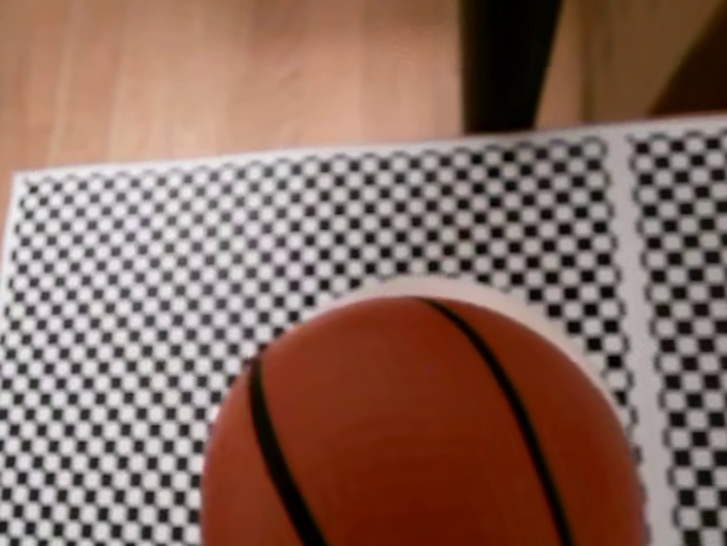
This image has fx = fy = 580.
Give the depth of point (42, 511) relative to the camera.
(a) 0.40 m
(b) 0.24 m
b
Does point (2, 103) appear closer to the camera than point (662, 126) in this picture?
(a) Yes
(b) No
b
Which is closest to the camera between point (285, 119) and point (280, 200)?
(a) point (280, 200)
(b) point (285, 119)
a
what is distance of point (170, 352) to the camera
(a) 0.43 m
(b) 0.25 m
b
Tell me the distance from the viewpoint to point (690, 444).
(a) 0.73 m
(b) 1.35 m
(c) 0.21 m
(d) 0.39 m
c
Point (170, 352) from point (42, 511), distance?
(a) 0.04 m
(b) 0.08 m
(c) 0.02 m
b
